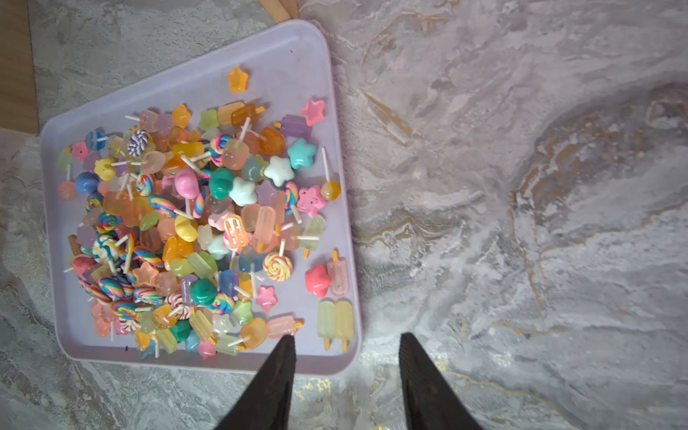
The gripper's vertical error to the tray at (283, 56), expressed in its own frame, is 107 mm up.
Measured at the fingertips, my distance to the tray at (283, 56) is 219 mm.
